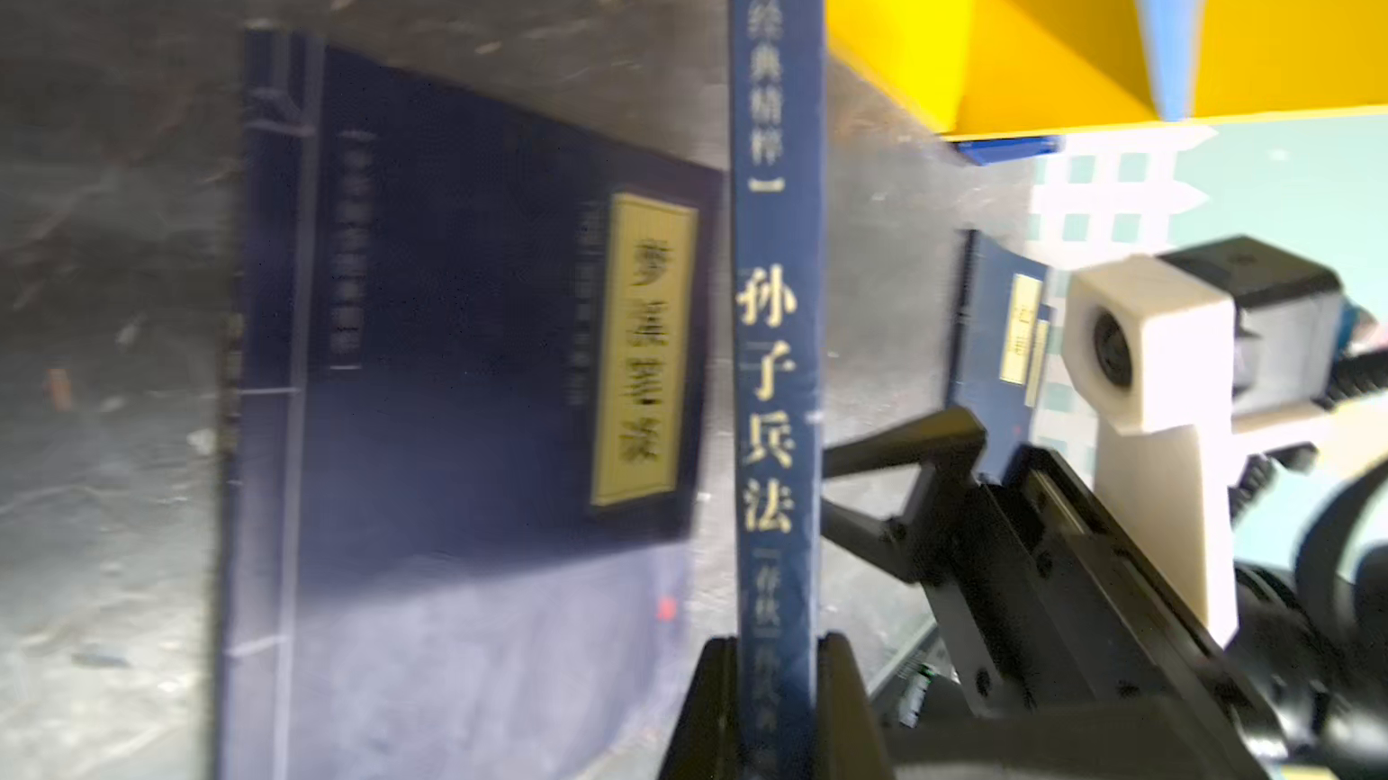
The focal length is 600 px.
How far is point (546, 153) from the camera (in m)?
0.17
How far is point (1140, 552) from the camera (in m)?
0.17
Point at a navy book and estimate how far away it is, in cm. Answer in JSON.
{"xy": [465, 427], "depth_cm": 16.0}
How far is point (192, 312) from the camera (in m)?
0.12
